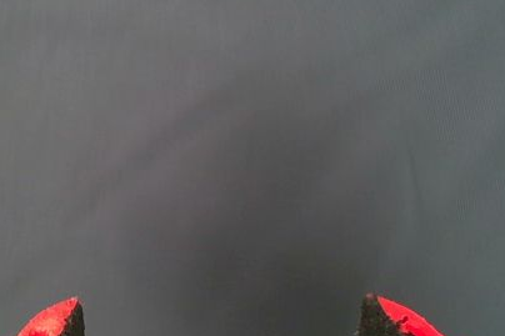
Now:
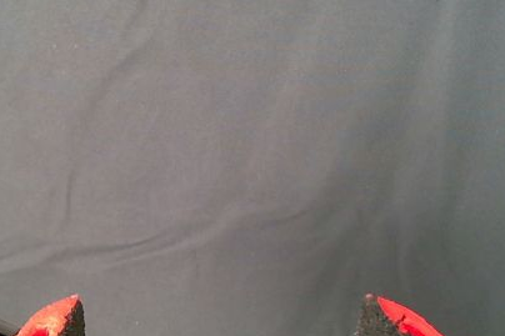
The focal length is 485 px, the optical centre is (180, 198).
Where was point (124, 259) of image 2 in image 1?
out of view
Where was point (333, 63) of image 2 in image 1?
[272, 303]
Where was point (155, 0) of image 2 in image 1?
[104, 206]
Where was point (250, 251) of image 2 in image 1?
out of view
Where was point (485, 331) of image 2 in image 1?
out of view
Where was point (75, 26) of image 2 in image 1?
[8, 211]
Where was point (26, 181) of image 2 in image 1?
out of view
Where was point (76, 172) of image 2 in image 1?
out of view
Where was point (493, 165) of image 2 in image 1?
out of view
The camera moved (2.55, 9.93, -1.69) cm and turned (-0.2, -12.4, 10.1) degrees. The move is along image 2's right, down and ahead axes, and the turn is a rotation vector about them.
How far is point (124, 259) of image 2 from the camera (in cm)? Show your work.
Same point in image 1: out of view, so can't triangulate
Depth by eye ~ 27.1 cm
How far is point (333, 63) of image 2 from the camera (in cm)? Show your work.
Same point in image 1: (272, 303)
Lens distortion: small
Without the rotation = (272, 303) rotated by (0.2, 12.4, -10.1) degrees = (405, 280)
Shift in y = 280 - 63 = 217 px
Pixels from centre = 280 - 198 = 82 px
Depth = (focal length * move down - pixels from centre * move ahead) / shift = (485 * 9.93 - 82 * (-1.69)) / 217 = (4816.05 - (-138.58)) / 217 = 4954.63 / 217 = 22.8 cm
